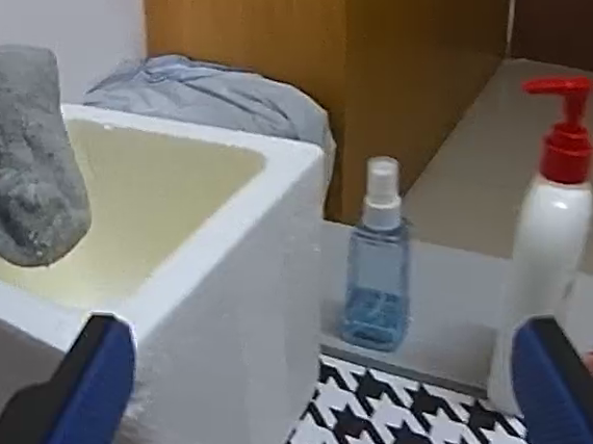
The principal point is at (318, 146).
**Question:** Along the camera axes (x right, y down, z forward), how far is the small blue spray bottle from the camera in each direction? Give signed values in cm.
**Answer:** (3.6, 6.5, 39.0)

